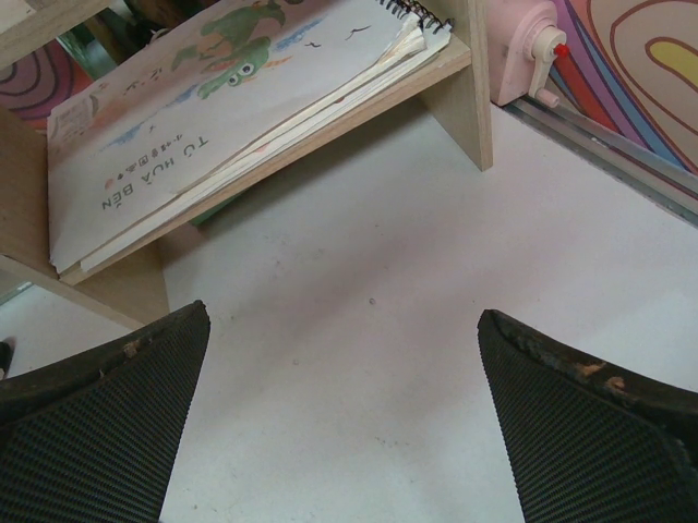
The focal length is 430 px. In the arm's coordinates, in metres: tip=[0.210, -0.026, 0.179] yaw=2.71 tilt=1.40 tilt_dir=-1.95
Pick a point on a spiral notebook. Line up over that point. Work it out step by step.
Spiral notebook: at (248, 76)
Spot straight below the gripper: (424, 412)
Gap right in the picture ≈ -0.083 m
Gap up in the picture ≈ 0.202 m
Picture right, in the arm's axes = (cos(yaw), sin(yaw)) = (cos(2.71), sin(2.71)) = (-0.908, 0.418)
Picture up, in the arm's axes = (-sin(yaw), cos(yaw)) = (-0.418, -0.908)
Move = gap right · picture right + gap up · picture up = -0.083 · (-0.908, 0.418) + 0.202 · (-0.418, -0.908) = (-0.009, -0.218) m
New position = tip + move = (0.210, -0.026) + (-0.009, -0.218) = (0.201, -0.244) m
Length of the move = √((-0.009)² + (-0.218)²) = 0.218 m
Lined up before moving (within 0.02 m)? 0.218 ≥ 0.02, so no
